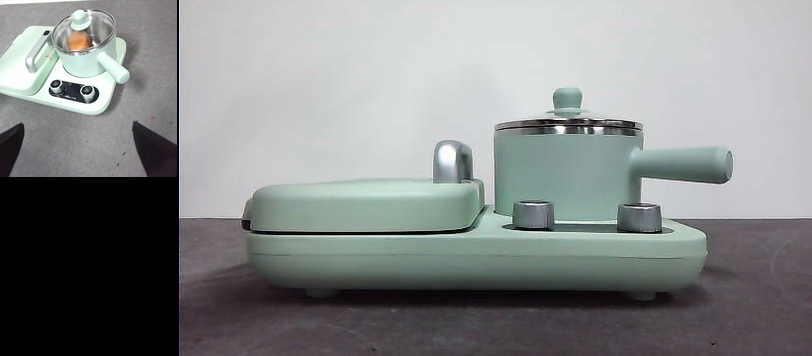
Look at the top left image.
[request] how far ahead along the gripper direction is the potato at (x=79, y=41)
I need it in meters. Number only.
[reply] 0.308
